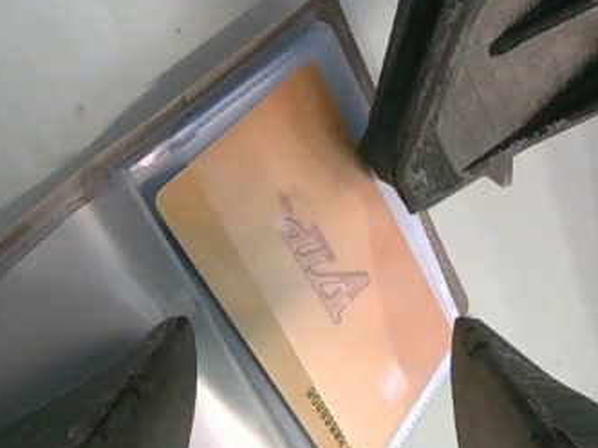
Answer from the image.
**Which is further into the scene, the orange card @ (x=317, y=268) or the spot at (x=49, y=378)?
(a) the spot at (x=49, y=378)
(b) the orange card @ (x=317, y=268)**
(b) the orange card @ (x=317, y=268)

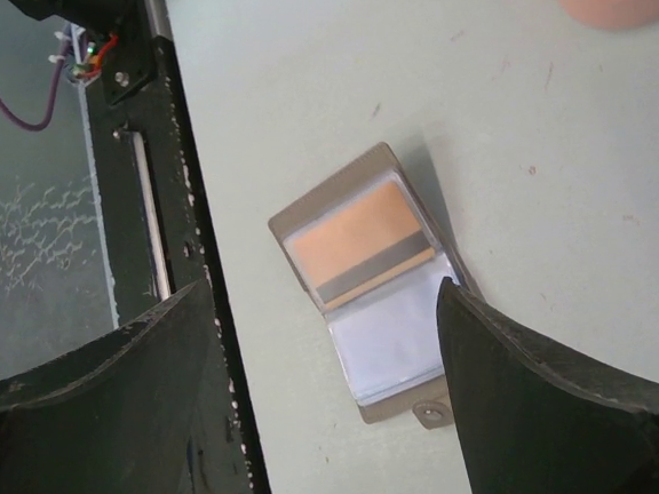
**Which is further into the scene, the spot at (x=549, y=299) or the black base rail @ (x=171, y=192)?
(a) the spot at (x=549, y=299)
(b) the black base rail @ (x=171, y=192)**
(b) the black base rail @ (x=171, y=192)

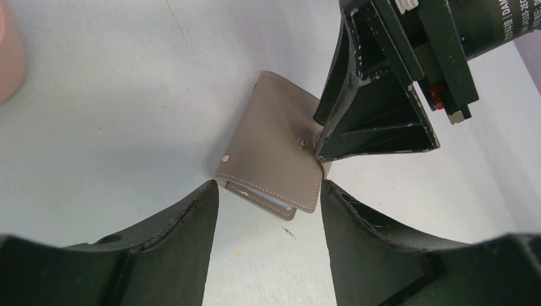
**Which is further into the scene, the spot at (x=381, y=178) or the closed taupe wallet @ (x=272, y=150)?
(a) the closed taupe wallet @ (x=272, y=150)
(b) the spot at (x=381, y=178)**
(b) the spot at (x=381, y=178)

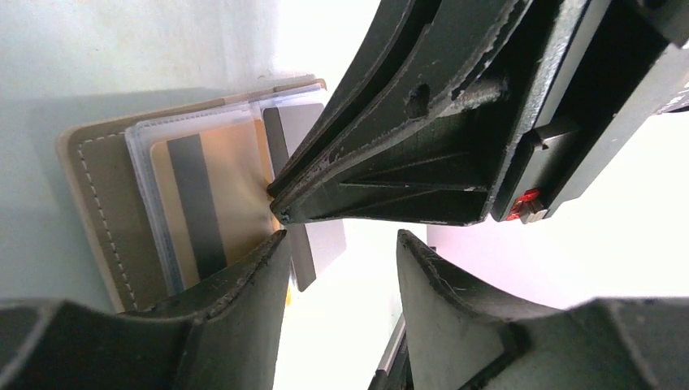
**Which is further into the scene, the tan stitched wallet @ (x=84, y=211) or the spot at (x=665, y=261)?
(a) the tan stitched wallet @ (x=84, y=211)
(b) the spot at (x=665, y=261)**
(b) the spot at (x=665, y=261)

